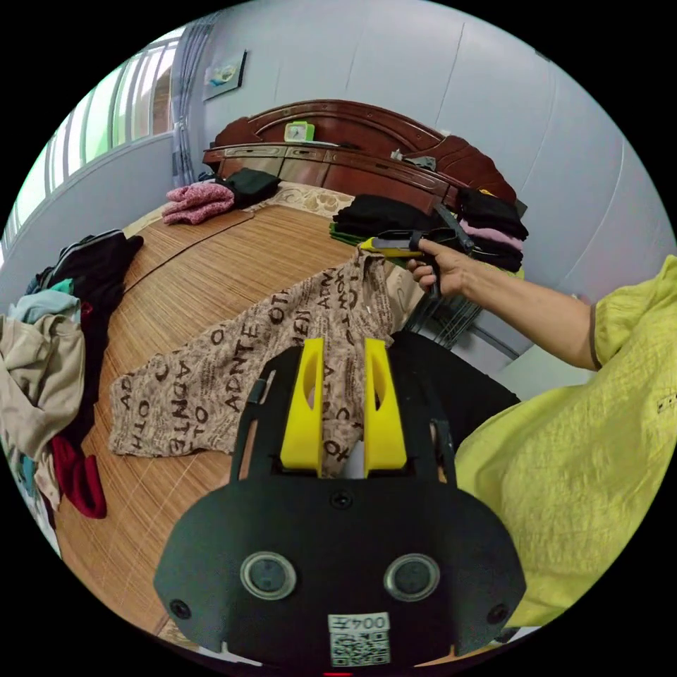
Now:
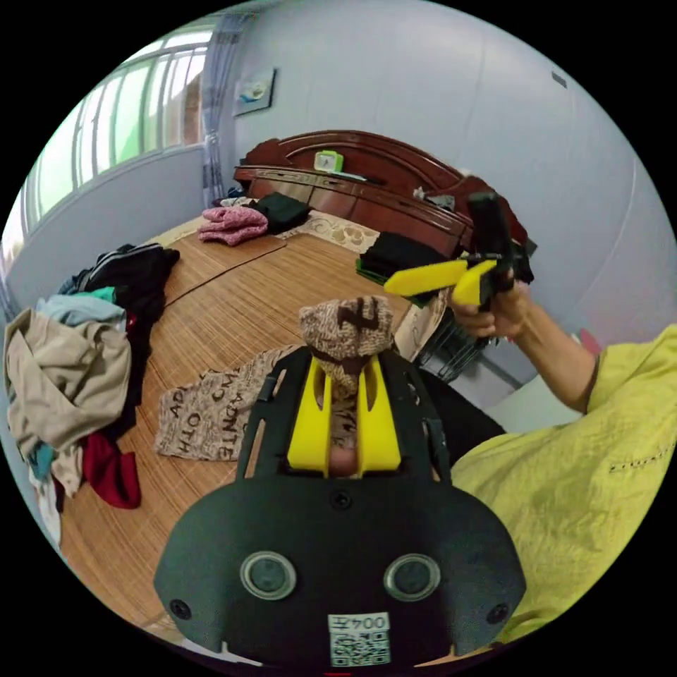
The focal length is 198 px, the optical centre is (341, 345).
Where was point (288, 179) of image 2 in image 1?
[258, 154]
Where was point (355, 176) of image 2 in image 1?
[327, 143]
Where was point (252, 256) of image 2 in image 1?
[215, 230]
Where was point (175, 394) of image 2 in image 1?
[123, 382]
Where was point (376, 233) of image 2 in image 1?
[352, 197]
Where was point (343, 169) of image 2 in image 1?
[314, 138]
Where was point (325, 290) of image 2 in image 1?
[293, 255]
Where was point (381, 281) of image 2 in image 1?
[357, 241]
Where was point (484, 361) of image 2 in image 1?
[477, 331]
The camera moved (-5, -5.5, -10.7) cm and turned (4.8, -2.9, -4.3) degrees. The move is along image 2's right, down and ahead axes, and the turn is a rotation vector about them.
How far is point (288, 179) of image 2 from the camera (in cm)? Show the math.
Match in image 1: (258, 154)
Lens distortion: too large to triangulate
Estimated depth ≈ 130.0 cm
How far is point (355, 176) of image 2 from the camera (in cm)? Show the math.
Match in image 1: (327, 143)
Lens distortion: too large to triangulate
Estimated depth ≈ 110.8 cm
